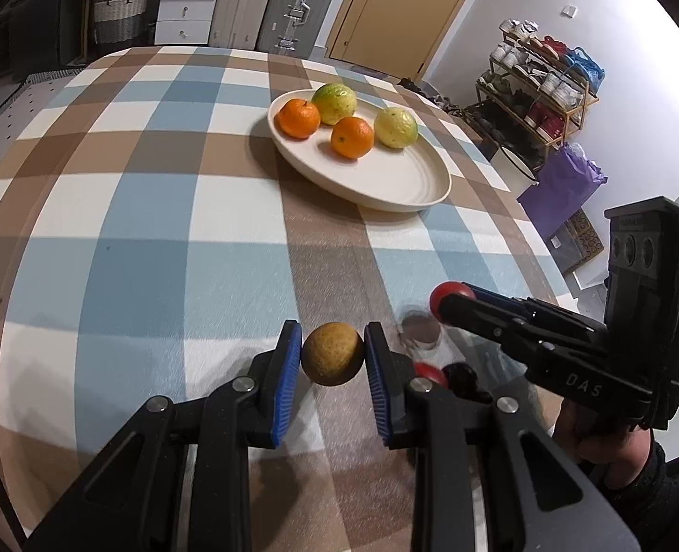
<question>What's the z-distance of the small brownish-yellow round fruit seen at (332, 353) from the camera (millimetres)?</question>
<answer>116</answer>
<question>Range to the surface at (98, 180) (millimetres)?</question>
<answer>170</answer>
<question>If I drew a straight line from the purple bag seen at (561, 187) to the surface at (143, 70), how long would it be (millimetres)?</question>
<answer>1730</answer>
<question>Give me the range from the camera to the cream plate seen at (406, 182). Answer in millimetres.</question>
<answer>309</answer>
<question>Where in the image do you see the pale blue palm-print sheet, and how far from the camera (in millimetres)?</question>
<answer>Not in this picture</answer>
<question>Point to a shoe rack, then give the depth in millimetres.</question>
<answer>(538, 84), 1080 mm</answer>
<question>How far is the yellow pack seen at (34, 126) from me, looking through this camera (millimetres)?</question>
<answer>Yellow pack not visible</answer>
